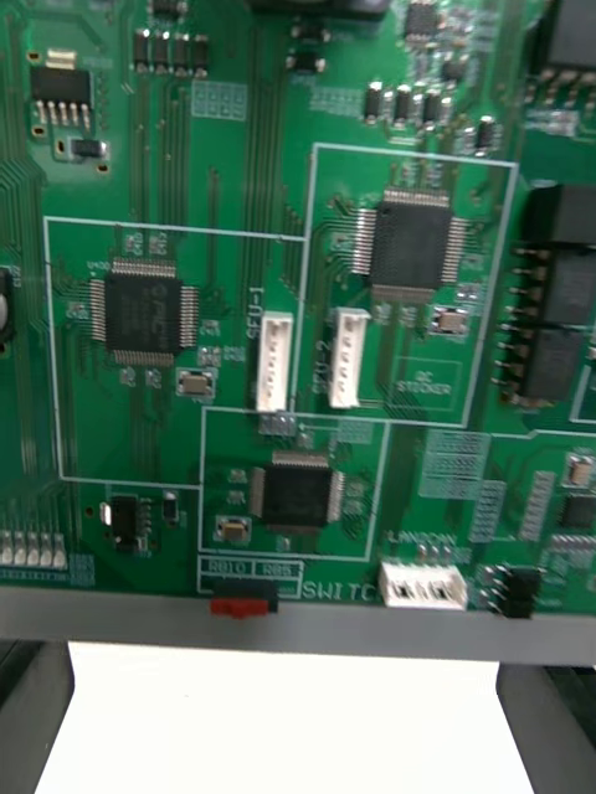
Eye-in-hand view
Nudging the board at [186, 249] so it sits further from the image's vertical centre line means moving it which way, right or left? left
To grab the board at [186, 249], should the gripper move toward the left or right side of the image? left
